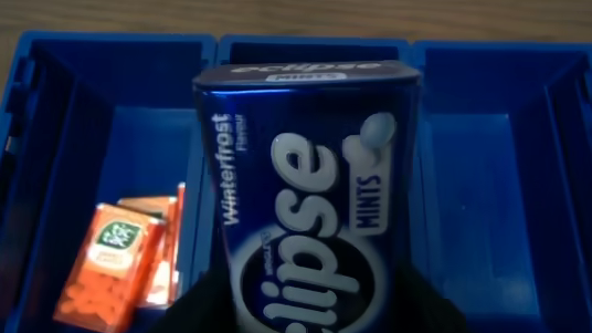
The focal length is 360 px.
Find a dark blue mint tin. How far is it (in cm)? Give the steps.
Position in the image: (307, 199)
Opposite edges: (217, 204), (405, 200)
Apparent size = sqrt((405 - 217)^2 + (204 - 200)^2) = 188 px
True size ≈ 3.3 cm
Distance = focal length * true size / apparent size = 360 * 3.3 / 188 = 6.3 cm
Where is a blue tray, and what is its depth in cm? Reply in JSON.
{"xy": [501, 50], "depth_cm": 18.9}
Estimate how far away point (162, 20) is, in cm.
27.8
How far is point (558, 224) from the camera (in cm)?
20.3
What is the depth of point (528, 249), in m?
0.227
